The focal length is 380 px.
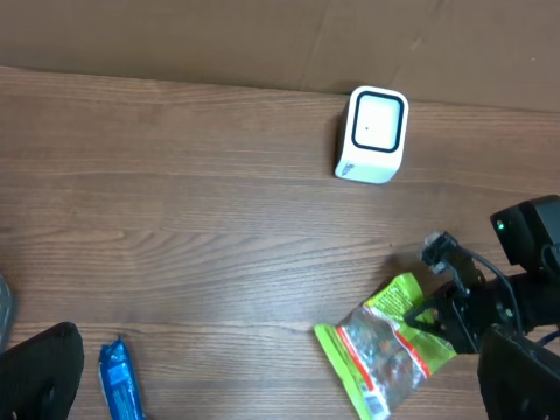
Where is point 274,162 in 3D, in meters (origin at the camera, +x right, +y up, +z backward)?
(-0.009, 0.074, -0.592)

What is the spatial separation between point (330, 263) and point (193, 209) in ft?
0.704

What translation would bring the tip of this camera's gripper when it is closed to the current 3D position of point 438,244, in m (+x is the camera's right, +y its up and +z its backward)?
(0.191, -0.007, -0.360)

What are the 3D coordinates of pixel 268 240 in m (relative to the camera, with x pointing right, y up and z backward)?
(-0.016, -0.045, -0.550)

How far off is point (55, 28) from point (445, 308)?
62.9 cm

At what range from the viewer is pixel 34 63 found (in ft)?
1.900

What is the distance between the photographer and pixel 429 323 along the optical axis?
1.592 ft

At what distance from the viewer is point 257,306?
20.41 inches

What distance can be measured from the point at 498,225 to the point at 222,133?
0.401 m

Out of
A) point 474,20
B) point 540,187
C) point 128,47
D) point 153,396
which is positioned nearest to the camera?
point 153,396

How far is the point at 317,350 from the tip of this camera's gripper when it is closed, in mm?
448

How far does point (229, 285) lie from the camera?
522 mm

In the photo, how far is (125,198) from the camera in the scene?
0.539 m

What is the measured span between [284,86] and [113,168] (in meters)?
0.303

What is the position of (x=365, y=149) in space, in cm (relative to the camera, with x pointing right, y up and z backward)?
(12.4, 8.7, -54.9)

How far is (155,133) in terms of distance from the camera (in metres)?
0.578

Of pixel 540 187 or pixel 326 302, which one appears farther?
pixel 540 187

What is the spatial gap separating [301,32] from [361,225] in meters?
0.294

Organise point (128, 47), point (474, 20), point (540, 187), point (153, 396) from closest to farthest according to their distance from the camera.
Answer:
point (153, 396), point (474, 20), point (128, 47), point (540, 187)

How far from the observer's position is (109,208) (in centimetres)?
53.2

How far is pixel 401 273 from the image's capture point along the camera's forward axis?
22.17 inches

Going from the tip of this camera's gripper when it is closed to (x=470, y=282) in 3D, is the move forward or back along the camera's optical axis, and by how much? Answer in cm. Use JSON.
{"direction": "forward", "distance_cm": 33.9}

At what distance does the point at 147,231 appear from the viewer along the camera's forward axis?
52.9cm

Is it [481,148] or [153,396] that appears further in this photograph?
[481,148]

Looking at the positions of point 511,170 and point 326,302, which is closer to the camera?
point 326,302

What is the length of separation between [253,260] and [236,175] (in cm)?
13.3

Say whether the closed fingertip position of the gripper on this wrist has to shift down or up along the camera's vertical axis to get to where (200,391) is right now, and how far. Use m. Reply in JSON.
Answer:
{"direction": "down", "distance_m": 0.195}
